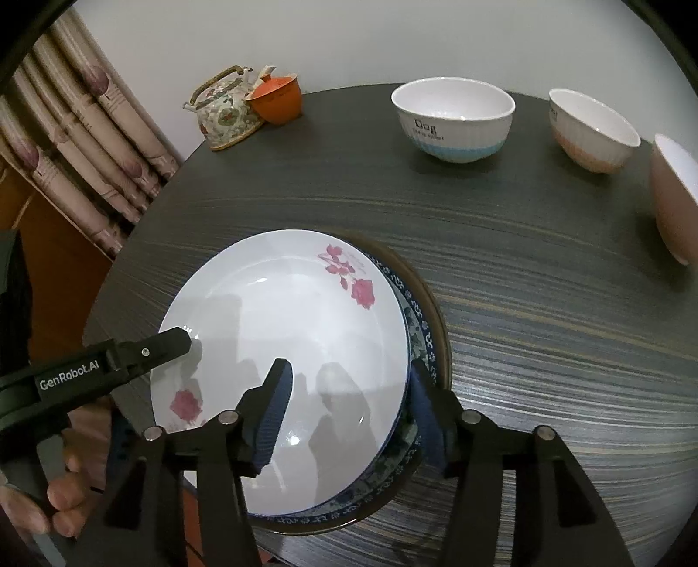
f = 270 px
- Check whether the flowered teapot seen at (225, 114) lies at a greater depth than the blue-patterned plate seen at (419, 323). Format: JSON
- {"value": true}
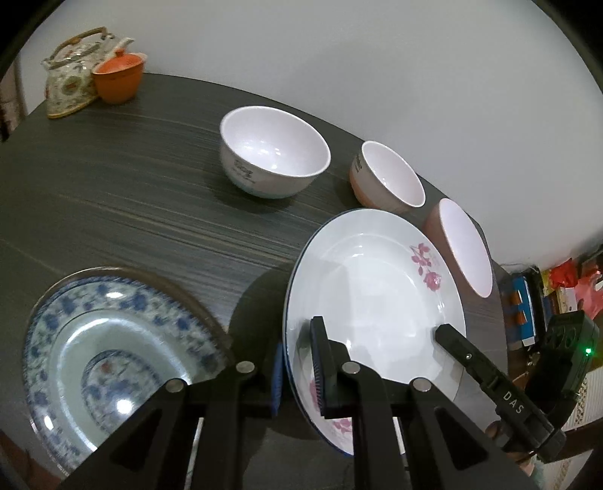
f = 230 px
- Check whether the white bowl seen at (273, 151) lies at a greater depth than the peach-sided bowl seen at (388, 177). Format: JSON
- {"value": false}
